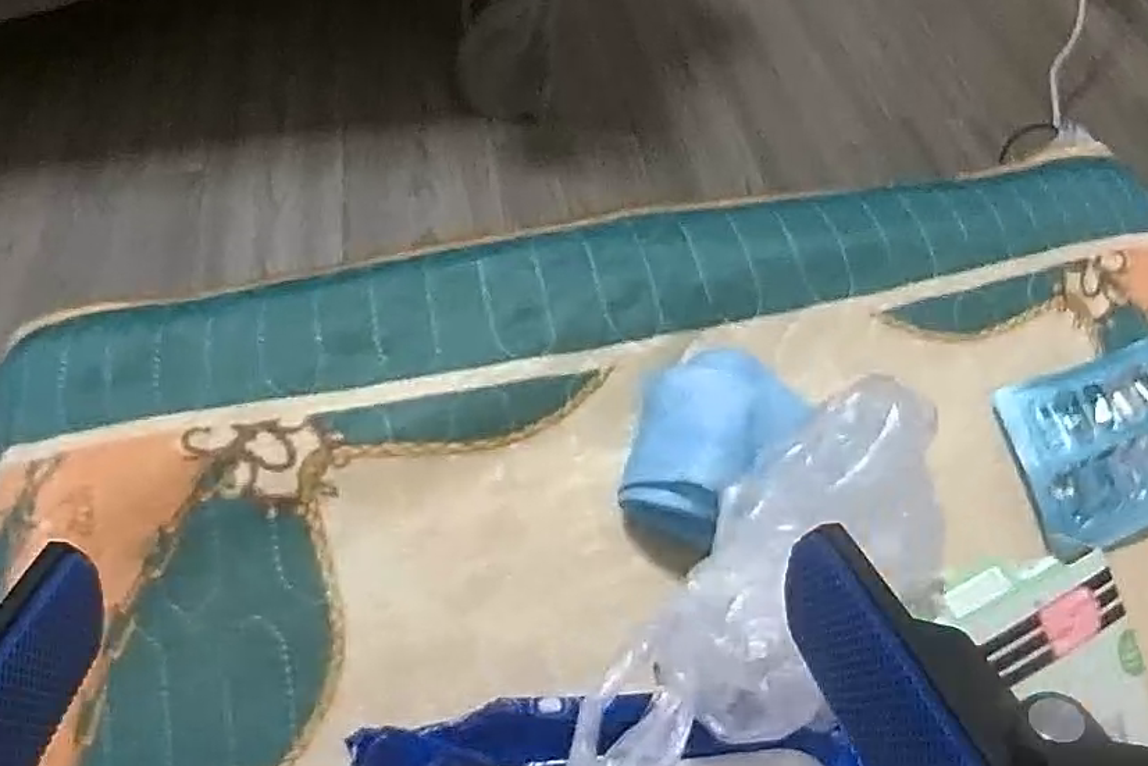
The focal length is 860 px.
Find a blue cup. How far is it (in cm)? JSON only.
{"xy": [705, 446], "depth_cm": 22.7}
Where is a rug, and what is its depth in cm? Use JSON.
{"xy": [170, 585], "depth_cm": 24.2}
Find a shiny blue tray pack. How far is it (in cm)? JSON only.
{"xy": [1108, 453], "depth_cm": 23.7}
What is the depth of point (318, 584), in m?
0.244
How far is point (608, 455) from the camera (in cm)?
26.2
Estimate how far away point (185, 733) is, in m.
0.216
